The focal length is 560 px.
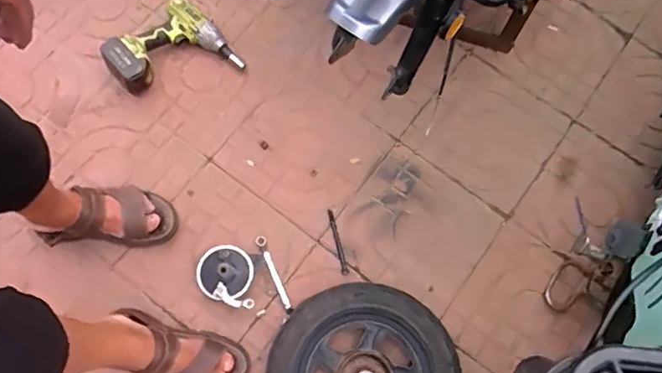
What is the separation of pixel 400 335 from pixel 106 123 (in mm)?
767

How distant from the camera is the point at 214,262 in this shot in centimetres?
110.2

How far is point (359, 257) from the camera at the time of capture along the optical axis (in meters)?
1.16

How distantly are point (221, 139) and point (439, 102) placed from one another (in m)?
0.49

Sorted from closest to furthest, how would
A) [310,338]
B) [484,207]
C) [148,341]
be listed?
[148,341], [310,338], [484,207]

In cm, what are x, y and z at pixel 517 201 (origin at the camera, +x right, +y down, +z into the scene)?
(40.8, 3.3, 122.4)

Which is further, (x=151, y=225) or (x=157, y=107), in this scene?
(x=157, y=107)

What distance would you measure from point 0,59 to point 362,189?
904 millimetres

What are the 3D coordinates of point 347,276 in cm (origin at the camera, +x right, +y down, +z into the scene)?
(3.4, 18.3, 114.1)

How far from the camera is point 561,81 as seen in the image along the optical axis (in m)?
1.34

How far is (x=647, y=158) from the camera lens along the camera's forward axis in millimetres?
1255

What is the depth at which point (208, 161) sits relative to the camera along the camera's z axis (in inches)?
47.42

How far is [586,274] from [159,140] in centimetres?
94.4

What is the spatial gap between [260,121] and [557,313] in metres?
0.74

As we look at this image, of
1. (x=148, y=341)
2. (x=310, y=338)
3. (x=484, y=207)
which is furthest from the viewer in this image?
(x=484, y=207)

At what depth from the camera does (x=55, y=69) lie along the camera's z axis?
4.187 ft

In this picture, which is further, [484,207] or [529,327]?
[484,207]

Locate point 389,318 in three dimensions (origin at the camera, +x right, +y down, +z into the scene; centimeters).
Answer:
(11.2, 25.2, 107.0)

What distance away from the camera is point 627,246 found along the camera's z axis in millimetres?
961

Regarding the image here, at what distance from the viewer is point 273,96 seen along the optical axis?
1258mm

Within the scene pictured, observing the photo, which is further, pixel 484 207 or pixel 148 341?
pixel 484 207

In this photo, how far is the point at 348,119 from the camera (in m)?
1.25

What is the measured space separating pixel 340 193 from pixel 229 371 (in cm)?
42.4
